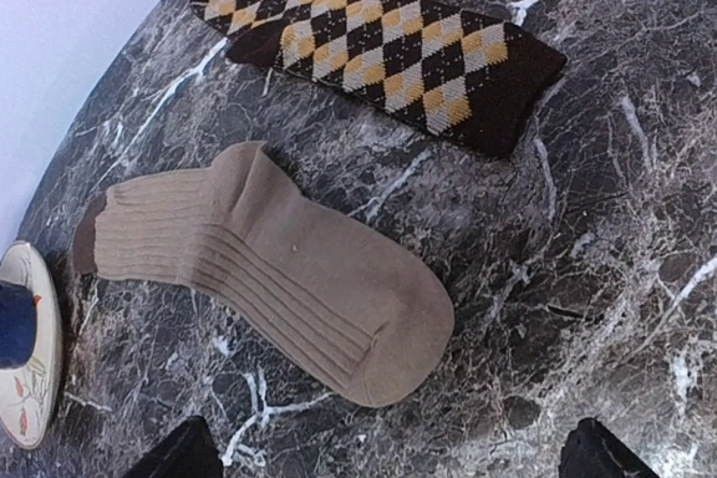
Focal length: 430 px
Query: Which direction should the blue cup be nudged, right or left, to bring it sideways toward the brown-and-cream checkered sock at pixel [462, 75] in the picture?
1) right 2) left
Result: 1
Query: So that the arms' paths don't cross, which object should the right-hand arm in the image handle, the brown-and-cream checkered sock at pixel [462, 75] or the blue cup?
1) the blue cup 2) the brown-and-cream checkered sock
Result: 2
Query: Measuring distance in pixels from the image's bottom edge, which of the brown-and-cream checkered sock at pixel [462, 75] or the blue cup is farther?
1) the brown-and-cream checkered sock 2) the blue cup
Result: 1
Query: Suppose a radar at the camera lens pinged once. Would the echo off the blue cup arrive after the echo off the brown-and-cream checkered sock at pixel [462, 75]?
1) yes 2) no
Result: 1
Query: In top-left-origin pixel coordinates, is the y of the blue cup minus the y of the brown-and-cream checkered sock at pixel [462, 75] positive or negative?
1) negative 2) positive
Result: 2
